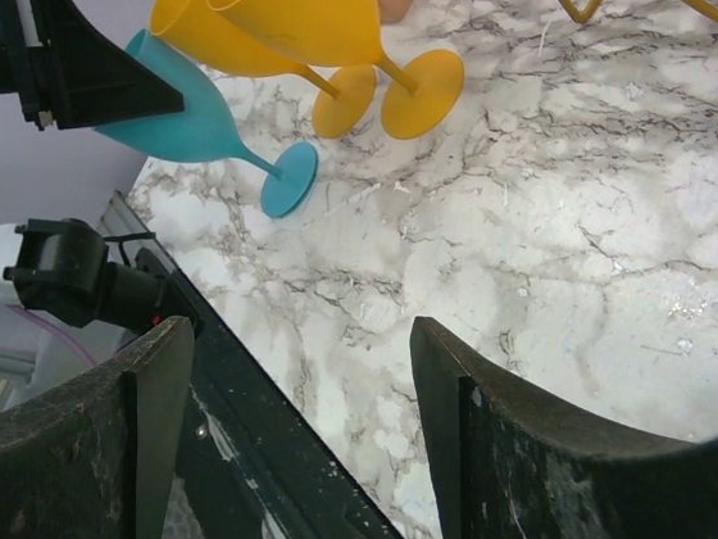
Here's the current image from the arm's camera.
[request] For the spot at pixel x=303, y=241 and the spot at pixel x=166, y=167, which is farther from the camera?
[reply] The spot at pixel x=166, y=167.
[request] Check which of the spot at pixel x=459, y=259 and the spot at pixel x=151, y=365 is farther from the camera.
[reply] The spot at pixel x=459, y=259.
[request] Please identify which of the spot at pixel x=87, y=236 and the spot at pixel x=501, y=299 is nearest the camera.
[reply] The spot at pixel x=501, y=299.
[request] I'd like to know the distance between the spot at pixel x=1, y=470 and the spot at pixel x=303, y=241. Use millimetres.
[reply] About 407 millimetres.
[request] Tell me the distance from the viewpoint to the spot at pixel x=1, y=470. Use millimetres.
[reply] About 59 millimetres.
